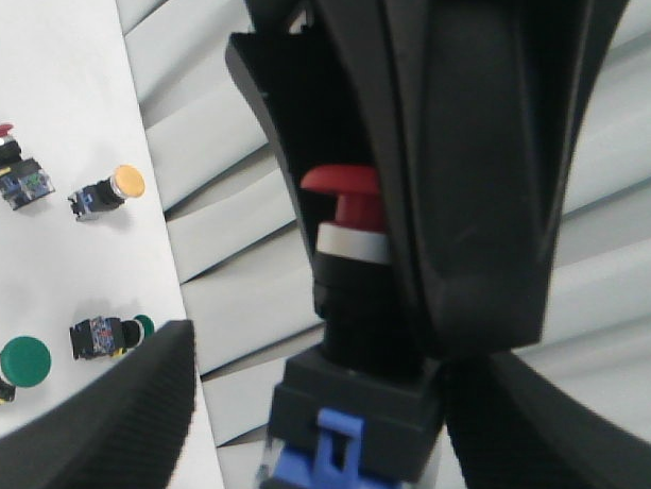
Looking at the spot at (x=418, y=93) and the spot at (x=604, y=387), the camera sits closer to the spot at (x=418, y=93).
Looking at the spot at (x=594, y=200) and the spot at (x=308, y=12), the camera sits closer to the spot at (x=308, y=12).
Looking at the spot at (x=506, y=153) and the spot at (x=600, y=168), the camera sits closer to the spot at (x=506, y=153).
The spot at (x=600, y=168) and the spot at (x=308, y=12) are 15.6 inches apart.
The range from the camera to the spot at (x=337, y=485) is 3.7 inches.
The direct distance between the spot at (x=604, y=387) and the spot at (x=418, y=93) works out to 17.6 inches.
